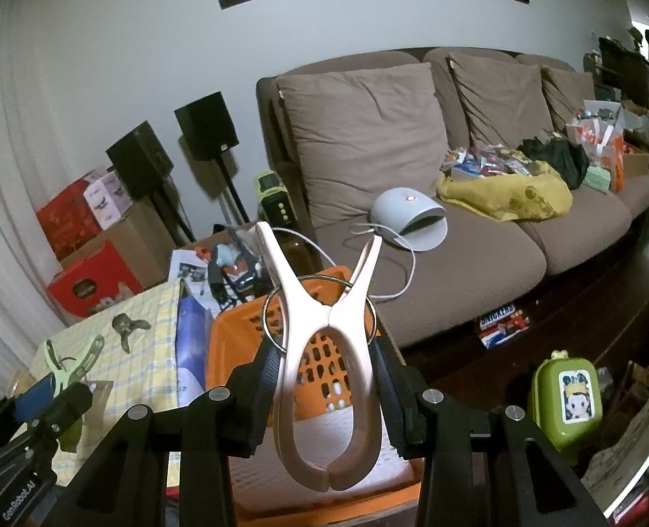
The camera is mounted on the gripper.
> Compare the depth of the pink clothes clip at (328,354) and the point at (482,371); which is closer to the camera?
The closer one is the pink clothes clip at (328,354).
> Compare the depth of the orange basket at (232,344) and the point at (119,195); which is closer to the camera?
The closer one is the orange basket at (232,344).
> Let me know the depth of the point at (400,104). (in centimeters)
Roughly 79.5 centimeters from the viewpoint.
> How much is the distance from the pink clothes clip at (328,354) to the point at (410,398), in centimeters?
Approximately 35.0 centimeters.
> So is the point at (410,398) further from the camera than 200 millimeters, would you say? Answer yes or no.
no
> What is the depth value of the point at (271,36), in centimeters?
Roughly 81.1 centimeters.
